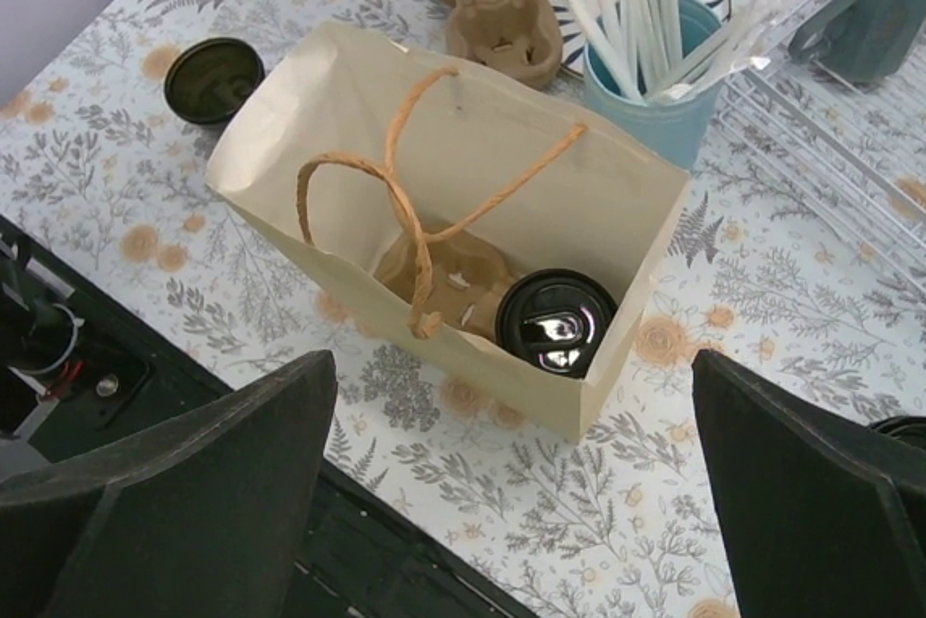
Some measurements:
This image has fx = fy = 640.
**Point to any coffee cup, then give the depth in cm.**
555,324, 43 cm

